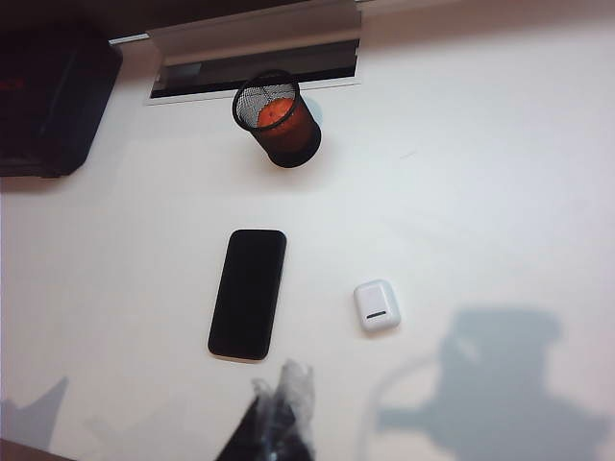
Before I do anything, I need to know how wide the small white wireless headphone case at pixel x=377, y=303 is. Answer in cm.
My estimate is 4.3 centimetres.
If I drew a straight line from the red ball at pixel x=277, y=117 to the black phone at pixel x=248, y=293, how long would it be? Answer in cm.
My estimate is 22.6 centimetres.
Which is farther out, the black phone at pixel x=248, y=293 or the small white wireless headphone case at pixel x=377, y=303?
Farther: the black phone
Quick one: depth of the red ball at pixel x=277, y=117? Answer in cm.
The red ball at pixel x=277, y=117 sits about 55.7 centimetres away.
